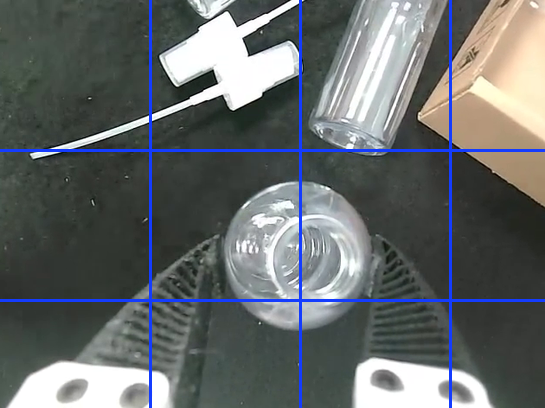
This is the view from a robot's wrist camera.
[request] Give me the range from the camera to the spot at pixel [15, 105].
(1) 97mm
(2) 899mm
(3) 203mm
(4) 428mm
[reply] 3
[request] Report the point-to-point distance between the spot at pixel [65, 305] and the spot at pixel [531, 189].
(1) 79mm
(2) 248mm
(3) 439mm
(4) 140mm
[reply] 2
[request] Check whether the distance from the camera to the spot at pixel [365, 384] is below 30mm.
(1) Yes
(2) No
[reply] 2
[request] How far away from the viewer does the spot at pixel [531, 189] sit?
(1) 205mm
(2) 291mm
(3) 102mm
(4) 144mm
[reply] 1
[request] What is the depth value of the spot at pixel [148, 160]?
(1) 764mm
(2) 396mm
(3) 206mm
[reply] 3
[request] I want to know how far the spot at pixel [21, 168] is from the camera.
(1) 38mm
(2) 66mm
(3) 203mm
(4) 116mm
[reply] 3
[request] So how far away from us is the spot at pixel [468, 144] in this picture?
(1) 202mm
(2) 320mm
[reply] 1
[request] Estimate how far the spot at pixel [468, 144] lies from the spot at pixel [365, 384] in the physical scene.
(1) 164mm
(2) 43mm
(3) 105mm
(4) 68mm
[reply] 1
